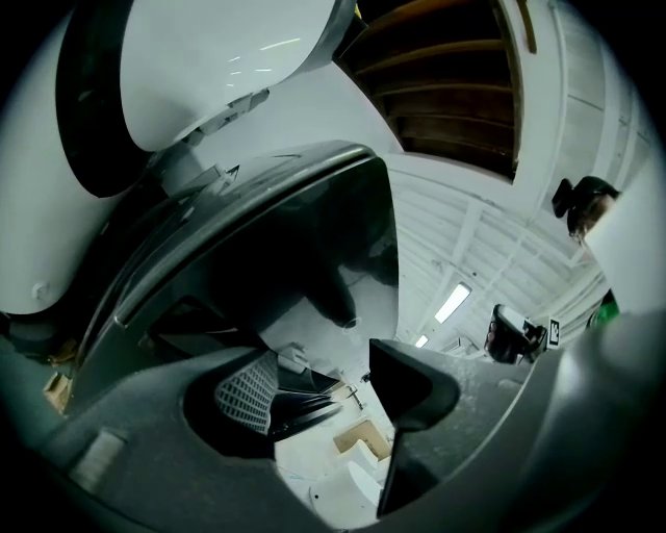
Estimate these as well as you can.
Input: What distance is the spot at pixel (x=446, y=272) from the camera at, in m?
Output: 2.00 meters
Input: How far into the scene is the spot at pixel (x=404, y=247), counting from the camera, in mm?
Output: 3044 millimeters
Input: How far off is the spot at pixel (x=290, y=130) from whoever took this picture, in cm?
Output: 106 centimeters
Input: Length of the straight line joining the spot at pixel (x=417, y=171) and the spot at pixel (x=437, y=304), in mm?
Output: 2445 millimeters
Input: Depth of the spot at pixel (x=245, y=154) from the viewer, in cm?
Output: 103 centimeters
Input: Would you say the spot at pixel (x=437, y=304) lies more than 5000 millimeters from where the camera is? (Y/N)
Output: N
